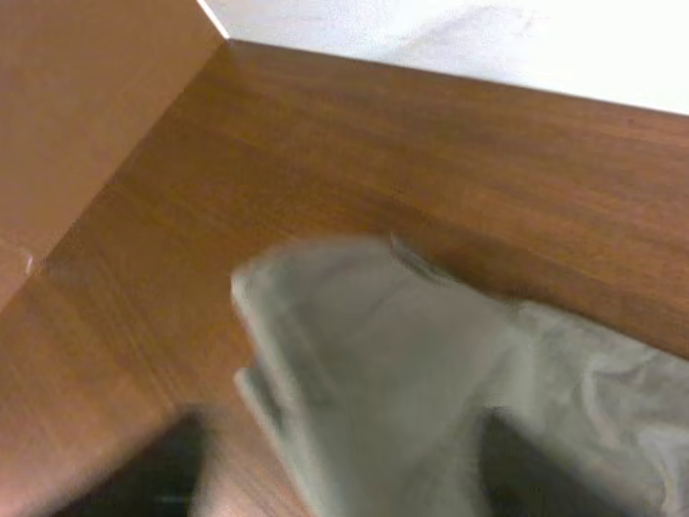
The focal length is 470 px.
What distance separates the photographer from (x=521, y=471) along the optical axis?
0.067 m

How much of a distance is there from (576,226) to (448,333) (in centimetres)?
12.4

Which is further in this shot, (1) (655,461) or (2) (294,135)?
(2) (294,135)

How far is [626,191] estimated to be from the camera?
0.341 meters

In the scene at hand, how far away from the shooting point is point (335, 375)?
0.366 metres

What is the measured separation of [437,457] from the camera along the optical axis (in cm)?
30.8

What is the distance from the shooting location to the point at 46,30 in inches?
22.22

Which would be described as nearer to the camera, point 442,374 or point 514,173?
point 442,374

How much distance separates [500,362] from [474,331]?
0.028m

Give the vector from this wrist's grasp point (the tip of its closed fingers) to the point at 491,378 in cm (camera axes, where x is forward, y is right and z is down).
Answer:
(22.1, 10.1, 4.7)

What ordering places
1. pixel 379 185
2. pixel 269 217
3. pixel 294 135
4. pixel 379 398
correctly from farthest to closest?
1. pixel 294 135
2. pixel 269 217
3. pixel 379 185
4. pixel 379 398

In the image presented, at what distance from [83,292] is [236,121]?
28.1cm

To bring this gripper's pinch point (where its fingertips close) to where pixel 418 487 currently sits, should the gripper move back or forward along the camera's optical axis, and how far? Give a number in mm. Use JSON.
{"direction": "forward", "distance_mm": 209}

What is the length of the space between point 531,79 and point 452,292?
8.42 inches

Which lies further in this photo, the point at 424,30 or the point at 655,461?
the point at 424,30

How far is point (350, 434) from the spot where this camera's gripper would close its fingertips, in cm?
26.1

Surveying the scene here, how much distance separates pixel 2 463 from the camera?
1.570 ft

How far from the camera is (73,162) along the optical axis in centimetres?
63.8

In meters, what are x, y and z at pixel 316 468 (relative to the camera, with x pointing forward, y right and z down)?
(0.336, -0.020, 0.152)

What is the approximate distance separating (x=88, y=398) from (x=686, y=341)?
0.514 meters

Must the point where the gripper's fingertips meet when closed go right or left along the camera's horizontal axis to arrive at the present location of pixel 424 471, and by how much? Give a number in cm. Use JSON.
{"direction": "right", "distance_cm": 5.4}

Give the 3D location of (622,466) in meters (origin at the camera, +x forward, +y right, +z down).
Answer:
(0.267, 0.160, 0.119)

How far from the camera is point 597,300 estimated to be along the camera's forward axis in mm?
315

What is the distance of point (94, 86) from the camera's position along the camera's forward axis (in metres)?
0.623

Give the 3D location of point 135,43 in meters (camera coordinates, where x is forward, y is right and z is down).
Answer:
(0.640, -0.291, -0.299)

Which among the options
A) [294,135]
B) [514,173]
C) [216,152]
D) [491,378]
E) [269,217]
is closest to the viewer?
[491,378]

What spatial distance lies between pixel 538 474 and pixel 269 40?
0.682 metres
